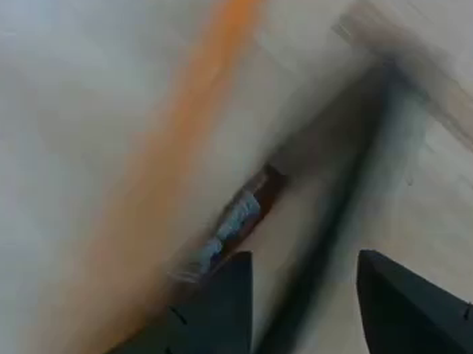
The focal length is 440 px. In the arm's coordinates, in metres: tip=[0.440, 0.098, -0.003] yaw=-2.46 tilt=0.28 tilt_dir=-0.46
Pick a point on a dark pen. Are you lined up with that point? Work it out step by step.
Dark pen: pixel (314, 263)
Going straight down, the gripper lands at: (314, 271)
Gap right in the image ≈ 0.000 m
Gap up in the image ≈ 0.002 m
Image right, in the arm's axes = (cos(yaw), sin(yaw)) = (cos(-2.46), sin(-2.46)) = (-0.777, -0.630)
Image up, in the arm's axes = (-sin(yaw), cos(yaw)) = (0.630, -0.777)
Move = gap right · image right + gap up · image up = 0.000 · (-0.777, -0.630) + 0.002 · (0.630, -0.777) = (0.001, -0.002) m
Target = tip + move = (0.440, 0.098) + (0.001, -0.002) = (0.441, 0.096) m
Distance to move = √(0.001² + (-0.002)²) = 0.002 m
Lined up (within 0.02 m)? 0.002 < 0.02, so yes
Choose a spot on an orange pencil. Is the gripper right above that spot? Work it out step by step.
Orange pencil: pixel (181, 135)
Going straight down, the gripper lands at: (314, 271)
Gap right in the image ≈ -0.034 m
Gap up in the image ≈ 0.034 m
Image right, in the arm's axes = (cos(yaw), sin(yaw)) = (cos(-2.46), sin(-2.46)) = (-0.777, -0.630)
Image up, in the arm's axes = (-sin(yaw), cos(yaw)) = (0.630, -0.777)
Move = gap right · image right + gap up · image up = -0.034 · (-0.777, -0.630) + 0.034 · (0.630, -0.777) = (0.048, -0.005) m
Target = tip + move = (0.440, 0.098) + (0.048, -0.005) = (0.488, 0.093) m
Distance to move = √(0.048² + (-0.005)²) = 0.048 m
Lined up (within 0.02 m)? 0.048 ≥ 0.02, so no
